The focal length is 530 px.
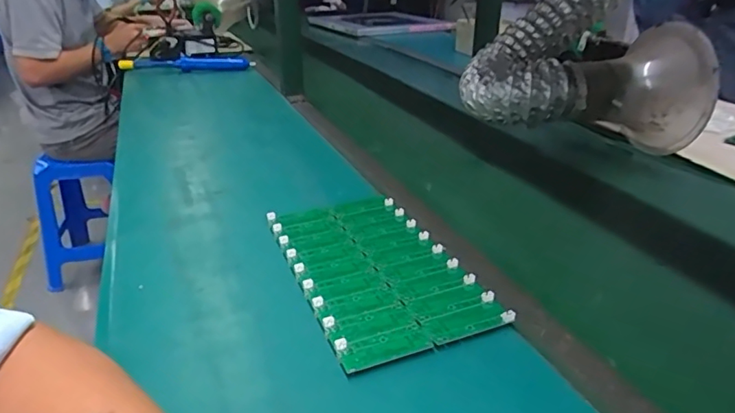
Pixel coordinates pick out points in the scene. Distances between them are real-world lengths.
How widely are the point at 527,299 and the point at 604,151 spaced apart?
1.458ft

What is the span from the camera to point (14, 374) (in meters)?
0.280

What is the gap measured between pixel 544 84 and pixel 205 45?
1.102m

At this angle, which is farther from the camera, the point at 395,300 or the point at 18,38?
the point at 18,38

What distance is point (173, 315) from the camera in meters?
0.684

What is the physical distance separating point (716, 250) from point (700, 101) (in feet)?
0.841

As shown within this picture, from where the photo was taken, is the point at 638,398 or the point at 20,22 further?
the point at 20,22

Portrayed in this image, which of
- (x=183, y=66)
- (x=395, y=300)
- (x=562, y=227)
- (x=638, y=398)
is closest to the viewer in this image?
(x=638, y=398)

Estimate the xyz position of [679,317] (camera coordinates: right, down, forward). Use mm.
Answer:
(247, 88, 422)

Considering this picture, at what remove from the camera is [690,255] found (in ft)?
1.645

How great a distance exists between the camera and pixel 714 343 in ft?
1.300

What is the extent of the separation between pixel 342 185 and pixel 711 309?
1.329 feet

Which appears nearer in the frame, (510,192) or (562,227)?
(562,227)

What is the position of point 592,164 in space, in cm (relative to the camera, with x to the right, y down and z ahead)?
(31.8, -6.0, 75.3)

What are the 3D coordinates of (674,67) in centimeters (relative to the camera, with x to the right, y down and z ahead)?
(39.1, -17.7, 67.9)

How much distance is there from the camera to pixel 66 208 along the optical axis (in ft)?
6.493

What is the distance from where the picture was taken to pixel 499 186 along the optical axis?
2.223 ft

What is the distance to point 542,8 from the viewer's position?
771 millimetres

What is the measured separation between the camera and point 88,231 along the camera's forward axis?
6.545 feet

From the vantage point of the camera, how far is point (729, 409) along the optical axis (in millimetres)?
337

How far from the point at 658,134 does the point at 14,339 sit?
2.442ft

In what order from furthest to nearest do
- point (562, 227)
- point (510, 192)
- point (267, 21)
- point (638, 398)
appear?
point (267, 21)
point (510, 192)
point (562, 227)
point (638, 398)

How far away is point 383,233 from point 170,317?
326 millimetres
